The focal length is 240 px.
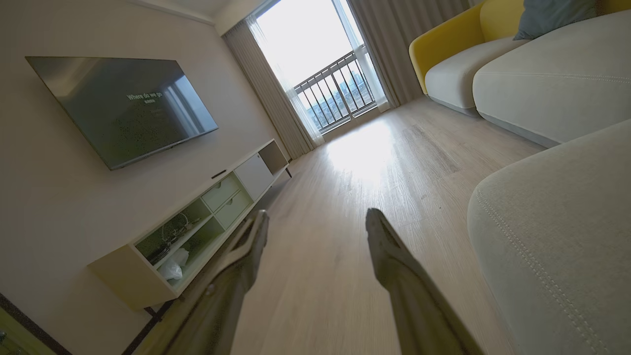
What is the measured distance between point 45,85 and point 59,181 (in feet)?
1.741

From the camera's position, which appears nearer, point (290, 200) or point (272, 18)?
point (290, 200)

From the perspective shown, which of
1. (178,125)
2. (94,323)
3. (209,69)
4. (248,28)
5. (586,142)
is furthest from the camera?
(248,28)

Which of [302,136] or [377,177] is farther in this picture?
[302,136]

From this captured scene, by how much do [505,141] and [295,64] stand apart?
2.925 meters

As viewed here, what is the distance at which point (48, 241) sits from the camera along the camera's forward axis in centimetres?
105.8

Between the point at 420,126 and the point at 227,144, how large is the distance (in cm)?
182.5

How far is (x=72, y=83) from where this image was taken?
1.325 meters

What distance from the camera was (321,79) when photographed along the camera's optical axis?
11.400 feet

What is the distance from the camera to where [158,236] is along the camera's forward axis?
4.595 ft

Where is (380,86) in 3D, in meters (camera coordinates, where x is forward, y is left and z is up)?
(3.294, -0.887, 1.237)

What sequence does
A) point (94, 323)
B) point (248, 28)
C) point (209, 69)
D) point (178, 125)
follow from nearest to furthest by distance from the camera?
1. point (94, 323)
2. point (178, 125)
3. point (209, 69)
4. point (248, 28)

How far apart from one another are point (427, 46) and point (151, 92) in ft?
7.995

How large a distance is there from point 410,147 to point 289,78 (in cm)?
239.6

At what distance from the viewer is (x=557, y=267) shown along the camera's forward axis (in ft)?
0.857

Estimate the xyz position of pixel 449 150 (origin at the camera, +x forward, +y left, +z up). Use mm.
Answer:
(1412, -781, 160)

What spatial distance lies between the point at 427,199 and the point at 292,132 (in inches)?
108.45

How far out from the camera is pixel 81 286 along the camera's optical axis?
3.652 ft

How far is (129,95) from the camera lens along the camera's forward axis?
161.5cm

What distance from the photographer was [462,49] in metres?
2.228

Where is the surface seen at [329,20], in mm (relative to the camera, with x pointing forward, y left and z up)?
(3167, -189, 2050)

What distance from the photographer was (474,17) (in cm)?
208.4

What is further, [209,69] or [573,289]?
[209,69]
